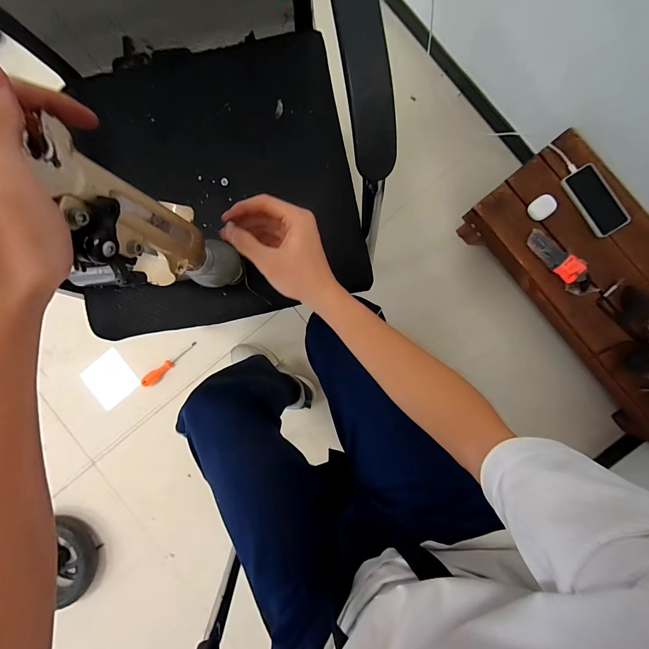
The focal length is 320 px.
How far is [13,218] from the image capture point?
0.15 m

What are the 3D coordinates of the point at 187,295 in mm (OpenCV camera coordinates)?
(-221, -48, 506)

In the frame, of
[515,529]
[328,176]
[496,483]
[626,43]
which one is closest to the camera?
[515,529]

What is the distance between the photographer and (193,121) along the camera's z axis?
1.674ft

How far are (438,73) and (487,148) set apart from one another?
26.7cm

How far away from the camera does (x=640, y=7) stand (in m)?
0.60

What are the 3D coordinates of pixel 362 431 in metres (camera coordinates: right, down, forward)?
(0.054, 0.151, 0.455)

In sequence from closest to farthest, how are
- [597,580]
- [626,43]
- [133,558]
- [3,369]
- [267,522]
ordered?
[3,369]
[597,580]
[267,522]
[626,43]
[133,558]

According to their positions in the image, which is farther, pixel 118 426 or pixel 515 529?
pixel 118 426

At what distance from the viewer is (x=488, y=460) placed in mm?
290

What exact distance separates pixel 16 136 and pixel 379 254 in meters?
1.12

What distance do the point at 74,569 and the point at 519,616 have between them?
4.136 feet

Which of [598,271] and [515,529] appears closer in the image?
[515,529]

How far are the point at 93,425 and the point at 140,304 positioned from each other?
29.77 inches

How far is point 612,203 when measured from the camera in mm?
713

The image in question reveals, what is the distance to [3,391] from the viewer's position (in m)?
0.16

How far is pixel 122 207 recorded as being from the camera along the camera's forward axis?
0.23 m

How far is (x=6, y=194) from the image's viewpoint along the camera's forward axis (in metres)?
0.15

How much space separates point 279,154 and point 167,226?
30.6 cm

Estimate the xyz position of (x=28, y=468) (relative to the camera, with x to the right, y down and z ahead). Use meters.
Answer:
(-0.160, 0.077, 0.170)

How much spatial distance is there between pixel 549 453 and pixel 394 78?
1.05 metres

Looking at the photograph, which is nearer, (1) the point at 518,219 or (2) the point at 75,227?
(2) the point at 75,227

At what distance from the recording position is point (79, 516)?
981 millimetres
